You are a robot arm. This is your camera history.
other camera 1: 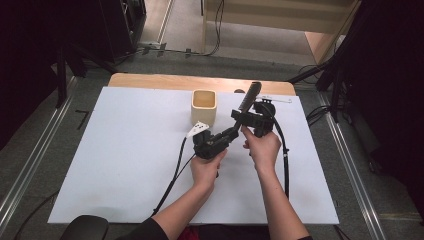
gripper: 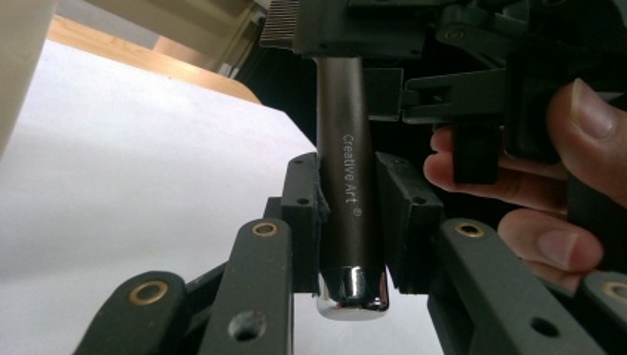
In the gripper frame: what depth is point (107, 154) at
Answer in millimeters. ~200 mm.
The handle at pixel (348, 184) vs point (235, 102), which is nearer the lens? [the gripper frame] The handle at pixel (348, 184).
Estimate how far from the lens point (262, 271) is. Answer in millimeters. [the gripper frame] ~58 mm.
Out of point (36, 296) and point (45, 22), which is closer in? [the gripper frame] Point (45, 22).
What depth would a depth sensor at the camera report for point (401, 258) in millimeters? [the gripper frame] ~75 mm.
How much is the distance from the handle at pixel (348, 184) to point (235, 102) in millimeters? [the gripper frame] ~334 mm.
